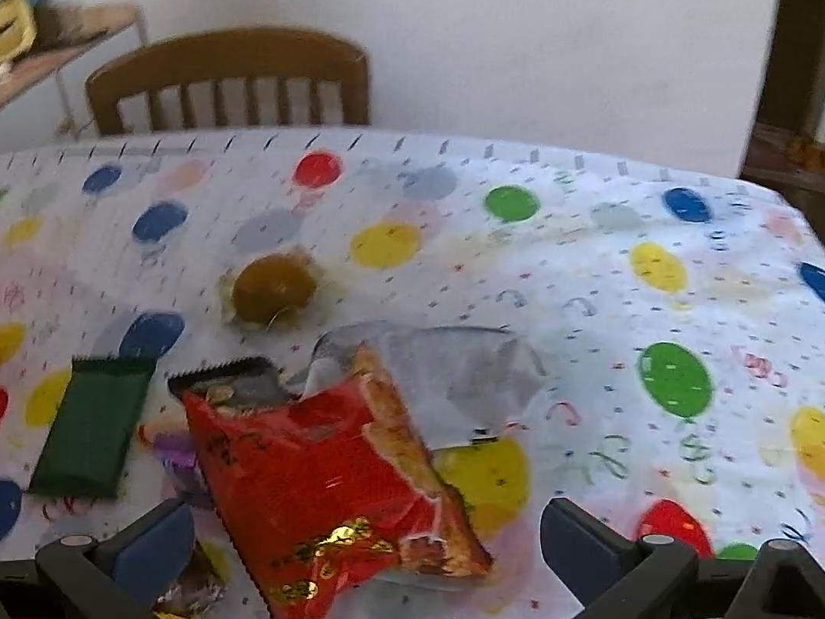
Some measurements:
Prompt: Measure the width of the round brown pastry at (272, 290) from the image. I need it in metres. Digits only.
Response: 0.051

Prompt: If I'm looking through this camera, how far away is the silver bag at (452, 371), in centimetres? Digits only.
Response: 25.5

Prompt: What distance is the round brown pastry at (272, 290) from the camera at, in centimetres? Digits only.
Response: 30.8

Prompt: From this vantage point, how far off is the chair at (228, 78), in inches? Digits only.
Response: 29.4

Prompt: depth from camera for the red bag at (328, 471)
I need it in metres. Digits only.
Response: 0.184

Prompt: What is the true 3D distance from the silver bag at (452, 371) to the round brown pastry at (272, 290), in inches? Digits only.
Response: 4.4

